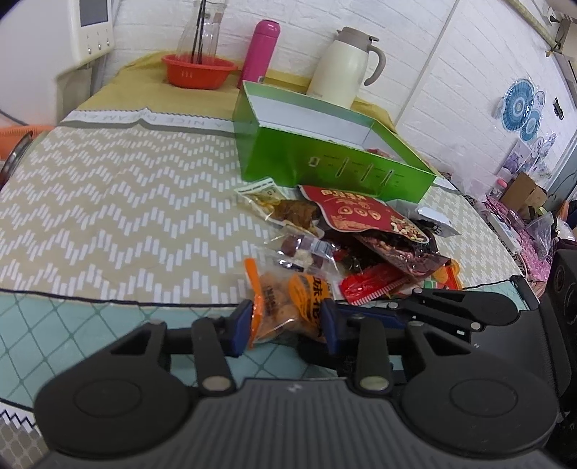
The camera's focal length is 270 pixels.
Prompt: Is it the case that point (256, 74) lies farther from the camera than point (352, 283)? Return a boolean.
Response: true

Prompt: Find the distance between point (251, 108) and the camera. Answer in millimeters.
Response: 294mm

Prompt: Estimate the camera's range to point (186, 414). Answer in millimeters.
Response: 46mm

Prompt: What's farther from the viewpoint: point (473, 437) or point (198, 218)?
Response: point (198, 218)

Prompt: Let me know the depth of point (204, 135). Answer in millimeters.
Response: 349mm

Prompt: I'd like to know the distance between point (204, 135) and point (198, 218). Answer in millimeters.
Response: 181mm

